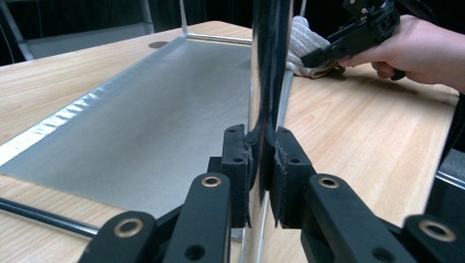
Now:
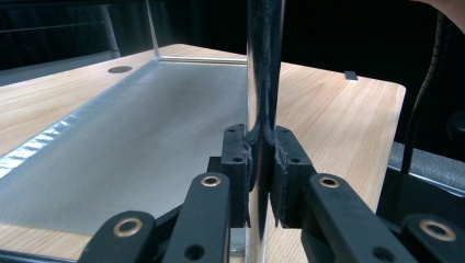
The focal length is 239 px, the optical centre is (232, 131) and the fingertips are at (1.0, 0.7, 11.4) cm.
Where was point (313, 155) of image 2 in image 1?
[356, 149]
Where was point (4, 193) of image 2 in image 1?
[38, 157]
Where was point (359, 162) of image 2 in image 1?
[405, 162]
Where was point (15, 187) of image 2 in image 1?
[47, 153]
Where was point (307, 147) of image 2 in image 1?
[350, 141]
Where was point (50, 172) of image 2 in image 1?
[79, 142]
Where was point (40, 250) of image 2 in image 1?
[64, 213]
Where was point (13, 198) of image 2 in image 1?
[45, 162]
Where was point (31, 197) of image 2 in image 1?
[59, 163]
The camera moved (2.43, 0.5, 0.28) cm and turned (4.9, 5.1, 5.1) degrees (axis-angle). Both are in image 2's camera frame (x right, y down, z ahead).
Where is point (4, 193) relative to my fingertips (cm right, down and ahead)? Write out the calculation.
Match in image 1: (38, 157)
Lens distortion: small
With the camera's turn undone = (38, 157) rotated by (-4.9, -5.1, -5.1) degrees = (0, 201)
Disparity in y = 201 - 193 = 8 px, too small to triangulate
Depth by eye ≈ 21.3 cm
Right of the camera ≈ -20.5 cm
Down from the camera ≈ 5.5 cm
Offset = (right, down, depth) - fingertips = (-20.5, 5.5, 21.3) - (1.0, 0.7, 11.4) = (-21.5, 4.8, 9.9) cm
Is that point where the fingertips would close? no
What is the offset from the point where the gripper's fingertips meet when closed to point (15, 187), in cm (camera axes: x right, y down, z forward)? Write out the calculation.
Match in image 1: (47, 153)
Lens distortion: small
With the camera's turn undone = (47, 153) rotated by (-4.9, -5.1, -5.1) degrees = (11, 195)
Disparity in y = 195 - 187 = 8 px, too small to triangulate
Depth by eye ≈ 21.9 cm
Right of the camera ≈ -20.1 cm
Down from the camera ≈ 5.2 cm
Offset = (right, down, depth) - fingertips = (-20.1, 5.2, 21.9) - (1.0, 0.7, 11.4) = (-21.1, 4.5, 10.5) cm
Is that point where the fingertips would close? no
